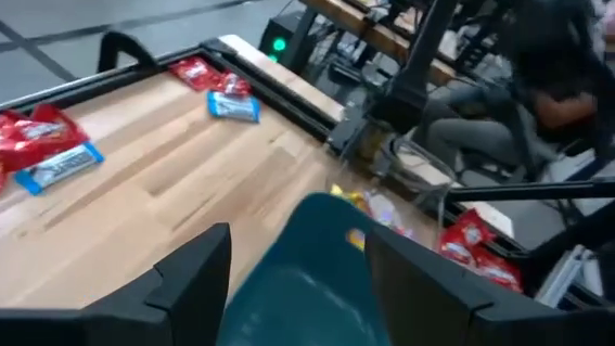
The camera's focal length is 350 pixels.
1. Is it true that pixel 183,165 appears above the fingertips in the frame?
Yes.
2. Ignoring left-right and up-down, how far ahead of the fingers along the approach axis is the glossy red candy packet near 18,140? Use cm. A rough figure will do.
28 cm.
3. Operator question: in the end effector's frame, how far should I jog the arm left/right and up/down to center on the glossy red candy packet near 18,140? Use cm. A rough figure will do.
Left by 29 cm and down by 3 cm.
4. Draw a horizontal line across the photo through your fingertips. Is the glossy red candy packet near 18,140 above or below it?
Above.
